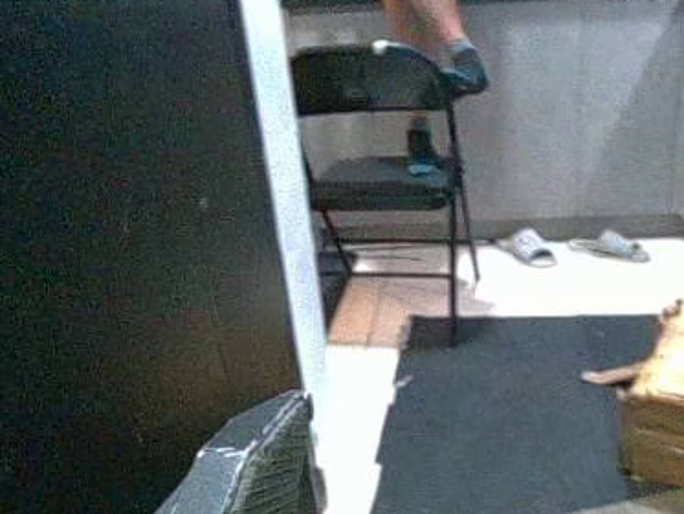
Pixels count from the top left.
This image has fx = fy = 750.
Q1. What's the distance from my viewpoint to the spot at pixel column 198, row 492, in centimeters?
A1. About 8.3 cm.

Q2. The spot at pixel column 657, row 410 and the spot at pixel column 362, row 467: which of them is farther from the lens?
A2. The spot at pixel column 362, row 467.

Q3. How far into the scene is the spot at pixel column 670, row 340, counting from the camera, in centimeters?
A3. About 131.4 cm.

Q4. Of the spot at pixel column 673, row 404 and the spot at pixel column 242, row 500, which sits deeper in the scene?
A4. The spot at pixel column 673, row 404.

Q5. How far apart are the spot at pixel column 198, row 492 and the spot at pixel column 673, row 404 in real space, point to point, in centimeters?
A5. About 123.9 cm.

